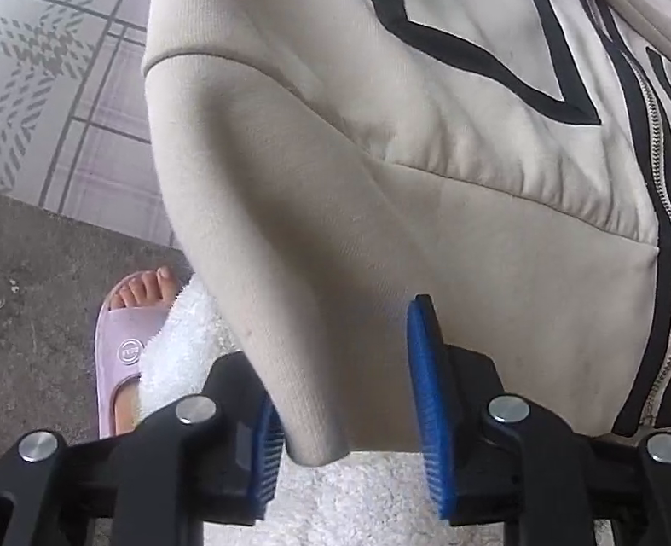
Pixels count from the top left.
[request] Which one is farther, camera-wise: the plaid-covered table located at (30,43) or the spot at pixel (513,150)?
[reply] The spot at pixel (513,150).
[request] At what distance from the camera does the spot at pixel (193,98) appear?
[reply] 0.105 m.
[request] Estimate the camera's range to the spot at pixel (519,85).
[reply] 0.198 m.
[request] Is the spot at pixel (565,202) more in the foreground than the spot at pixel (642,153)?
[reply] Yes.
